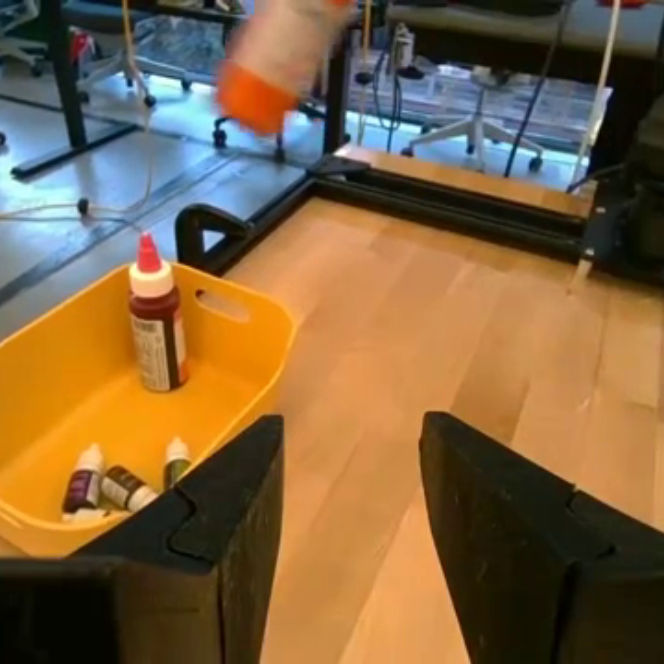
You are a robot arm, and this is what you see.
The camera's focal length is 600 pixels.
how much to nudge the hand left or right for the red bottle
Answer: left 11.4 cm
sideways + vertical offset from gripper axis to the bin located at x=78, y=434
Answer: left 16.4 cm / down 14.4 cm
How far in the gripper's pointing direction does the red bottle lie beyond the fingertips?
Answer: about 28.6 cm
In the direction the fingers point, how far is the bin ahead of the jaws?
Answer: about 25.9 cm
